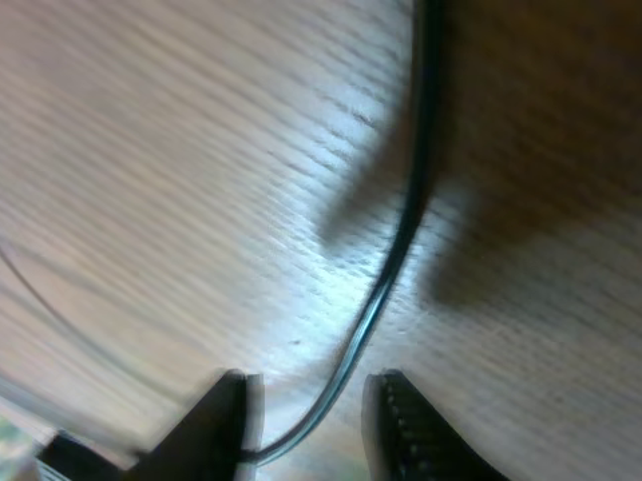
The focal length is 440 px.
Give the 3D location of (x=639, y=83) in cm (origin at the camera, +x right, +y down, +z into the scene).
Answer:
(4.9, -2.4, 6.7)

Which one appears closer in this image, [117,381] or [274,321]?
[274,321]

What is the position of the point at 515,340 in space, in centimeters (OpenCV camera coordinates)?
(4.6, 2.4, 10.3)

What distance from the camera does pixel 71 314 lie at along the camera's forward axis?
18.5 centimetres

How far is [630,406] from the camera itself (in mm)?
101

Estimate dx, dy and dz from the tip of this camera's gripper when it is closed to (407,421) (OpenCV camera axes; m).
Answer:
(0.017, -0.004, -0.023)

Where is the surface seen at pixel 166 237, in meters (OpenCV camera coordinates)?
(-0.047, -0.001, 0.131)

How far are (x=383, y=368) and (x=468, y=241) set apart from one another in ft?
0.17

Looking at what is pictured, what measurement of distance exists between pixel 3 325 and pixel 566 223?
0.848ft

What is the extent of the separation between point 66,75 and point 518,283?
12.1 centimetres

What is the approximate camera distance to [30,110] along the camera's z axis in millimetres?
123

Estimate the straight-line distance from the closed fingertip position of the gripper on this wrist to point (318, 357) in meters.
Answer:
0.04

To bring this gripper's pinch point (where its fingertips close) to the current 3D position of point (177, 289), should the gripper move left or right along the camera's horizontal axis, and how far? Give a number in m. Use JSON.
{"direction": "left", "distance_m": 0.045}

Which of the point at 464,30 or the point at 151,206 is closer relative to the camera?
the point at 464,30

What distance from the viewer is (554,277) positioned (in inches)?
3.55

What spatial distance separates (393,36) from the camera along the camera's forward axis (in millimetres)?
76

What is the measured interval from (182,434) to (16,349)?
22.6cm

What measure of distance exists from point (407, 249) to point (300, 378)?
6.9cm

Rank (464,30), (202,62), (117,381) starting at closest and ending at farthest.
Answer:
(464,30)
(202,62)
(117,381)

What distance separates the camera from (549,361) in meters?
0.10

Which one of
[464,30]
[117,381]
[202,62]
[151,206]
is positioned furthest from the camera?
[117,381]

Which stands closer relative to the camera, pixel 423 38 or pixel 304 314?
pixel 423 38

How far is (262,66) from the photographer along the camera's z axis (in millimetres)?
88

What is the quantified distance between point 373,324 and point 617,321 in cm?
5.5

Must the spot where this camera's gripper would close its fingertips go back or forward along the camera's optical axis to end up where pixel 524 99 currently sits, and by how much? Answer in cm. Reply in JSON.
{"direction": "back", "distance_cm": 2.2}

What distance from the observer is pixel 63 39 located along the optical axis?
0.10 meters

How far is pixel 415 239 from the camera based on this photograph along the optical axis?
9.8 cm
